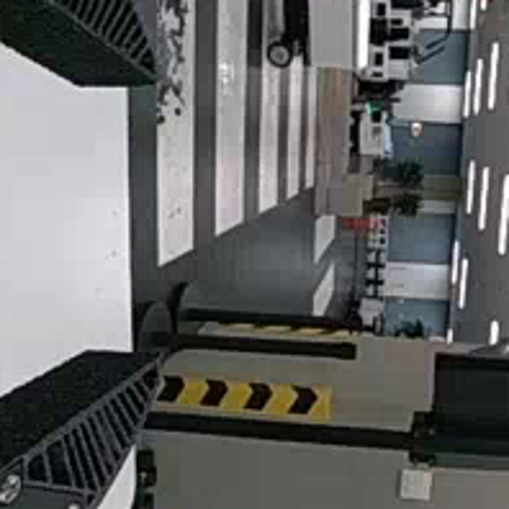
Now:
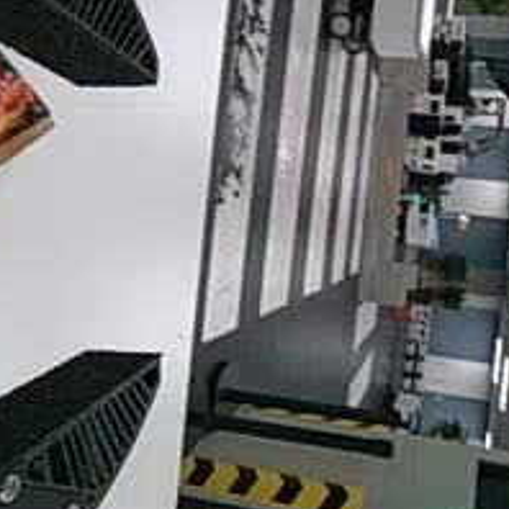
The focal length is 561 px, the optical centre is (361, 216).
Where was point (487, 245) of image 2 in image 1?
[440, 151]
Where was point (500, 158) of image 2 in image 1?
[450, 61]
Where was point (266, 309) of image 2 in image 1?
[221, 228]
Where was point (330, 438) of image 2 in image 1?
[295, 346]
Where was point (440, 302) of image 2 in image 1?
[397, 209]
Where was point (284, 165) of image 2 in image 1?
[226, 79]
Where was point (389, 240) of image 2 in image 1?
[343, 151]
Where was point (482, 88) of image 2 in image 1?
out of view
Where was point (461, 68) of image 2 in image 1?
out of view
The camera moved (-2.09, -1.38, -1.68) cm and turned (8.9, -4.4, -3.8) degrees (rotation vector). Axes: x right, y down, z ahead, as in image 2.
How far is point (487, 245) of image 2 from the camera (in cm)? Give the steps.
Same point in image 1: (440, 151)
Lens distortion: small
Corrected for the turn = (440, 151) rotated by (-8.9, 4.4, 3.8) degrees = (485, 245)
Parallax in x = 485 - 487 = -2 px, too small to triangulate
Estimated depth ~ 1467.9 cm
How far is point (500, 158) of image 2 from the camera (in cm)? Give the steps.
Same point in image 1: (450, 61)
Lens distortion: small
Corrected for the turn = (450, 61) rotated by (-8.9, 4.4, 3.8) degrees = (499, 157)
Parallax in x = 499 - 500 = -1 px, too small to triangulate
Estimated depth ~ 1453.4 cm
